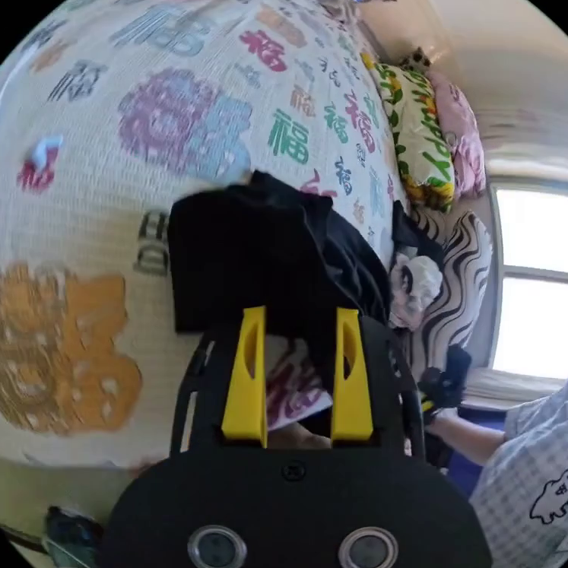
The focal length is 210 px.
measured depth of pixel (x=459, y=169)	95.3 cm
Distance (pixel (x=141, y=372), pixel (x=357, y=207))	62.2 cm
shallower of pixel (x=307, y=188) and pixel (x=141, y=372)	Pixel (x=141, y=372)
